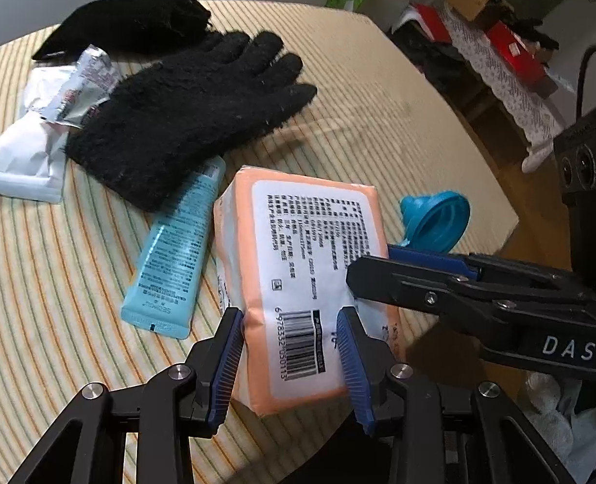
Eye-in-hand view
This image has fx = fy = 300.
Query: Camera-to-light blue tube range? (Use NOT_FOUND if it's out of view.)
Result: 5.7 inches.
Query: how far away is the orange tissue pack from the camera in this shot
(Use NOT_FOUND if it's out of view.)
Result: 4.9 inches.
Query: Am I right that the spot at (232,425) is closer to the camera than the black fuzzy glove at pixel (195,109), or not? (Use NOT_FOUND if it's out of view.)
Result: Yes.
